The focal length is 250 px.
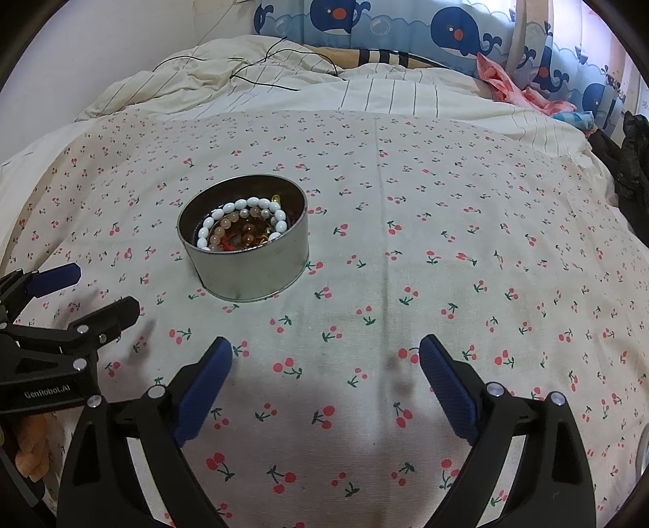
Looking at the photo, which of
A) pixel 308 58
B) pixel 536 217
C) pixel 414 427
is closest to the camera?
pixel 414 427

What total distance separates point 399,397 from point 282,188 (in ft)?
0.577

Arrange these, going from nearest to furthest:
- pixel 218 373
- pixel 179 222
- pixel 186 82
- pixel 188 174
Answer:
pixel 218 373 < pixel 179 222 < pixel 188 174 < pixel 186 82

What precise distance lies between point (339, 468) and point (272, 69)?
910mm

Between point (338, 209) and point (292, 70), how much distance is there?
29.50 inches

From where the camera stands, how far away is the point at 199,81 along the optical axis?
21.37 inches

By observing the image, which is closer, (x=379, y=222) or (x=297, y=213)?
(x=297, y=213)

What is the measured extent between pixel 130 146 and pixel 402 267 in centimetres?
56.8

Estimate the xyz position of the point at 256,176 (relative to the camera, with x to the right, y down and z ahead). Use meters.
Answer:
(-0.060, -0.083, 0.200)

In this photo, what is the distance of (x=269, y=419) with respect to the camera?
12.2cm

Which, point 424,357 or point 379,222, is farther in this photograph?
point 379,222

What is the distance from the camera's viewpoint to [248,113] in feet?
1.422

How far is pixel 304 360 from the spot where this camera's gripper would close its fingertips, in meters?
0.027

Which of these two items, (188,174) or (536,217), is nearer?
(536,217)

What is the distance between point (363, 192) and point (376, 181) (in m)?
0.028

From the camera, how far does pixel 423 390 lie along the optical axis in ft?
0.420

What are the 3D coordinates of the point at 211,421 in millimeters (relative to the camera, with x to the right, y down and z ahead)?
(-68, 90, 119)

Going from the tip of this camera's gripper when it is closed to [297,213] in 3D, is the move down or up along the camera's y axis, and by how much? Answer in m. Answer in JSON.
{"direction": "up", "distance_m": 0.081}

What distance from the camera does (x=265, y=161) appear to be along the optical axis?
295mm

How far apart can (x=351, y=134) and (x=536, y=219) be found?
286mm

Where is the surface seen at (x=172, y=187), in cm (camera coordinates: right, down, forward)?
(-19.4, -10.8, 26.0)

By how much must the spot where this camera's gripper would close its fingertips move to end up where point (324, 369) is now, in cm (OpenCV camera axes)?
(-0.2, 2.2, 1.2)

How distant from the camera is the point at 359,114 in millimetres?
396

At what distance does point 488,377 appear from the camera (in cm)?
12.9

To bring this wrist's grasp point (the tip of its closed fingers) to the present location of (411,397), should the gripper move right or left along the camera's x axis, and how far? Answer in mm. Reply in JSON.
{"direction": "right", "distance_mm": 49}

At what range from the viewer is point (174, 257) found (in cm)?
19.2

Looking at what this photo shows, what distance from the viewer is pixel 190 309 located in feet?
0.537
